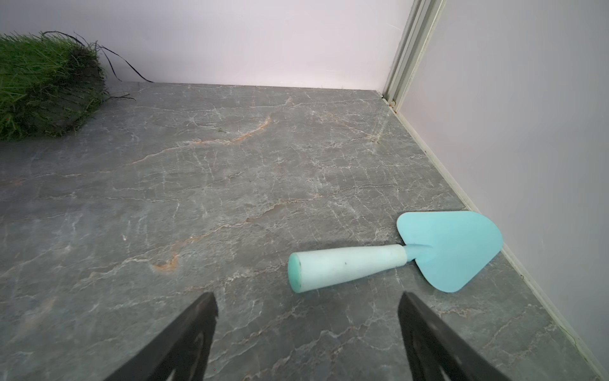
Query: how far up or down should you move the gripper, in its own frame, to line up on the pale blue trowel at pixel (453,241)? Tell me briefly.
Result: Move the gripper 47 millimetres down.
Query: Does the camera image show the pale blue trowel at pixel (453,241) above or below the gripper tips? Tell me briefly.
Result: In the camera image, the pale blue trowel at pixel (453,241) is above the gripper tips.
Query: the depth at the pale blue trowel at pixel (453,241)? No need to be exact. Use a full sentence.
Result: The z-distance from the camera to the pale blue trowel at pixel (453,241) is 202 millimetres.
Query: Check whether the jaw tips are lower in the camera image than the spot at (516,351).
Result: No.
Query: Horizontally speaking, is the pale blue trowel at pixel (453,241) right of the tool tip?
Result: yes
